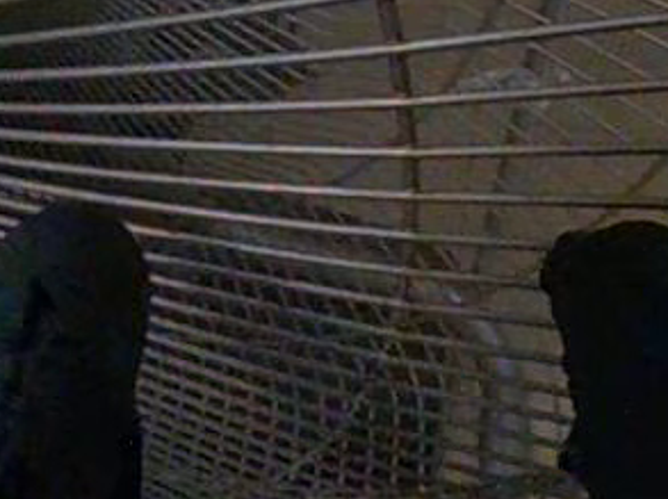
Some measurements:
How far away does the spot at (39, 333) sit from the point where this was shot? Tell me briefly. Its depth is about 7.1 centimeters.
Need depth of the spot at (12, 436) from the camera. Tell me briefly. Around 6.3 centimeters.
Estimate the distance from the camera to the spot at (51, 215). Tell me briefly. It's about 8.9 centimeters away.
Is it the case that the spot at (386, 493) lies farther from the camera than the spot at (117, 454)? yes
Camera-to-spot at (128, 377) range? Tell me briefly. Depth: 8.4 centimeters.
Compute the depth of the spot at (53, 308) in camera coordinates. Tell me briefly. It's roughly 7.4 centimeters from the lens.
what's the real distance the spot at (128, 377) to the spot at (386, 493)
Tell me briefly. It comes to 15.8 centimeters.
